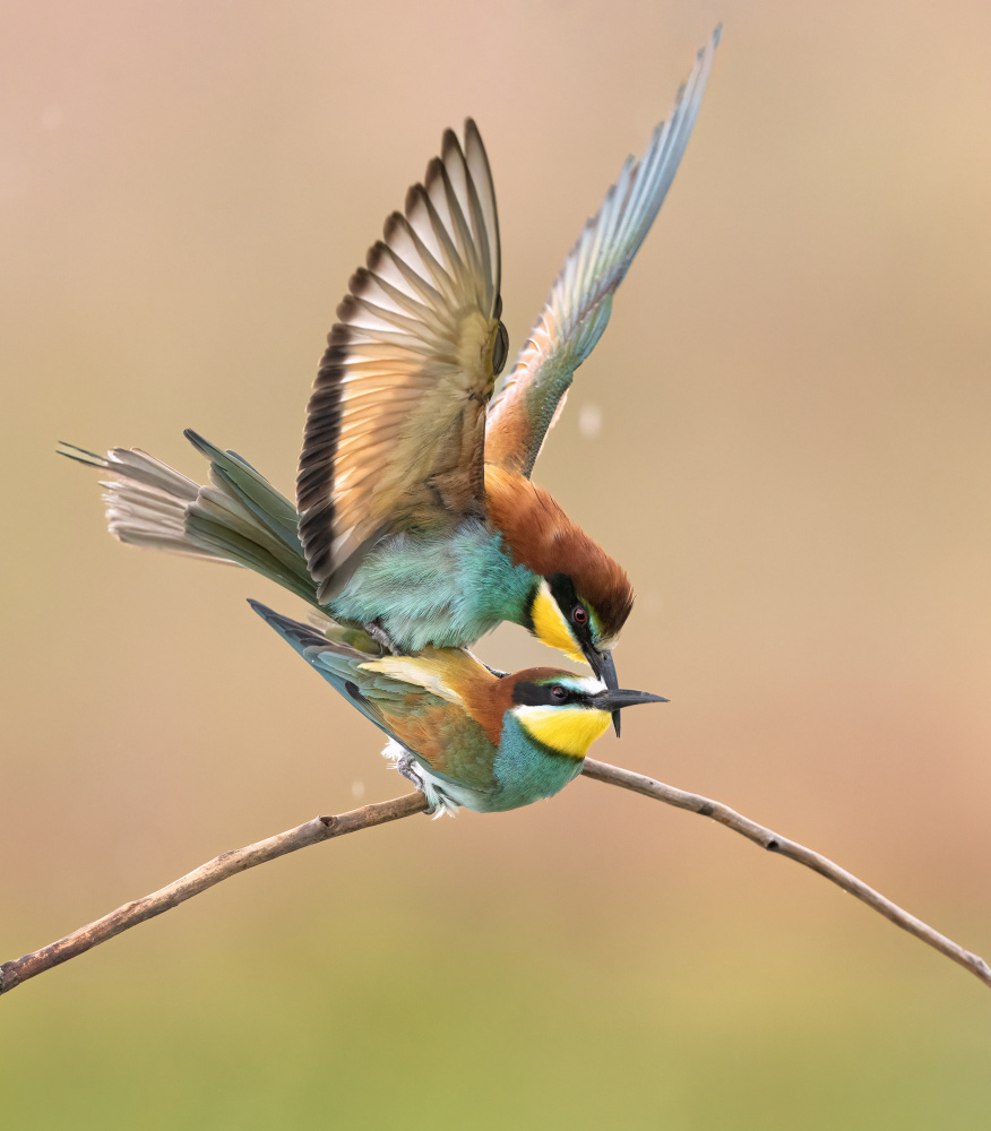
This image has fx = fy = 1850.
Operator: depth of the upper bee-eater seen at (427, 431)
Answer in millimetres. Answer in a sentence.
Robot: The camera sees the upper bee-eater seen at (427, 431) at a depth of 675 mm.
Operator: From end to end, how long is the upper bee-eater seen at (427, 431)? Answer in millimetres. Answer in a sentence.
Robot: The true length of the upper bee-eater seen at (427, 431), not its pixel size, is 260 mm.
